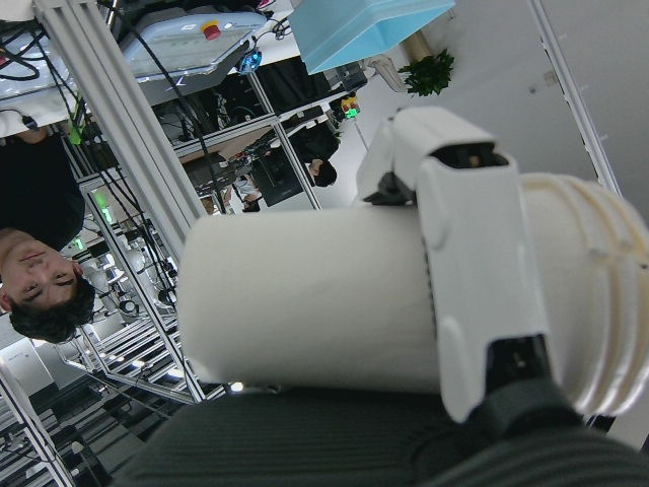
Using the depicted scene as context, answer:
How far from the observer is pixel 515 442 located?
66 mm

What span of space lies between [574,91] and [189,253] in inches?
58.20

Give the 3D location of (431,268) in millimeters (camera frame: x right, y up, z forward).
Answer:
(20, -4, 88)

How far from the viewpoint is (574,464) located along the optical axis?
6.3cm

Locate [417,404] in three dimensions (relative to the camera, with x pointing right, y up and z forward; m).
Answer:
(0.020, -0.034, 0.102)

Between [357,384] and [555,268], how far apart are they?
51mm

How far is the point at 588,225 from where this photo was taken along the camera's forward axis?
3.88 inches

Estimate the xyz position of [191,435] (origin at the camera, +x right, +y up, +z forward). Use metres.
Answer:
(-0.024, -0.034, 0.085)

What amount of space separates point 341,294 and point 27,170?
1.436 meters

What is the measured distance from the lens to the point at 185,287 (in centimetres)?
11.8

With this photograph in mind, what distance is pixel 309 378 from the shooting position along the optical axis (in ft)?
0.367

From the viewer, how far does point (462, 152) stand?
0.091 m

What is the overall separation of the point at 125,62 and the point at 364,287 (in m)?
0.580

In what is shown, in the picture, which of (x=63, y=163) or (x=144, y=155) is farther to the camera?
(x=63, y=163)

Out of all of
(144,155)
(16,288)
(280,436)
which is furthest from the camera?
(16,288)

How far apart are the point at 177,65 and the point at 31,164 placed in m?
0.638

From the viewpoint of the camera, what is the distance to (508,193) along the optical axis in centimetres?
8.2

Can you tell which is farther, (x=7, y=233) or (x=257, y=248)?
(x=7, y=233)

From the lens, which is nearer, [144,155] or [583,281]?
[583,281]

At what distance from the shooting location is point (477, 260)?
0.080 m

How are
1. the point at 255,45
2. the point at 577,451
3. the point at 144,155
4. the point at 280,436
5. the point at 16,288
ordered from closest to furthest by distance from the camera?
1. the point at 577,451
2. the point at 280,436
3. the point at 144,155
4. the point at 16,288
5. the point at 255,45

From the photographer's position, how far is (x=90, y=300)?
121.7cm
